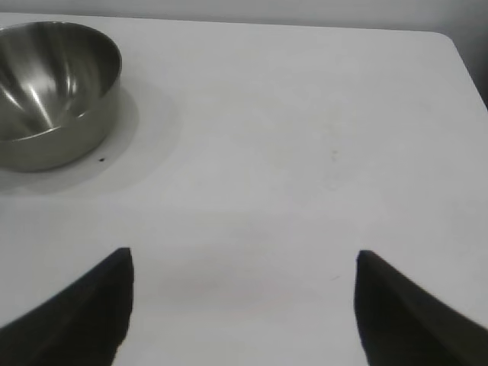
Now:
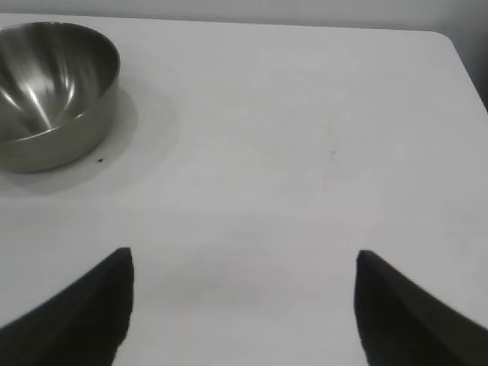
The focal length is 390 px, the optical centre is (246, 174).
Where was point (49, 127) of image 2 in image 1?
[50, 127]
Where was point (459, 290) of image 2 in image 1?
[460, 291]
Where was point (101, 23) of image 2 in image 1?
[104, 23]
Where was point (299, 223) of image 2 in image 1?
[299, 224]
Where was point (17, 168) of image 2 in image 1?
[18, 167]
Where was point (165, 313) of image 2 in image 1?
[165, 312]
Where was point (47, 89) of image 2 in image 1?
[49, 88]
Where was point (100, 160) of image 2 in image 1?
[101, 159]
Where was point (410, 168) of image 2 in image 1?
[411, 168]
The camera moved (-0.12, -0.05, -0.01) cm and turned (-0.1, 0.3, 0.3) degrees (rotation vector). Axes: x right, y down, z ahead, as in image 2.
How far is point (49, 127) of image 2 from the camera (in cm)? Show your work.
Match in image 1: (50, 127)
Lens distortion: small
Corrected for the turn = (50, 127) rotated by (0.1, -0.3, -0.3) degrees = (47, 127)
Shift in x = 47 − 49 = -2 px, too small to triangulate
Depth by eye ≈ 47.8 cm
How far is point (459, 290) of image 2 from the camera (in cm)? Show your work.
Match in image 1: (460, 291)
Lens distortion: small
Corrected for the turn = (460, 291) rotated by (0.1, -0.3, -0.3) degrees = (458, 289)
Shift in x = 458 − 459 = -1 px, too small to triangulate
Depth by eye ≈ 35.1 cm
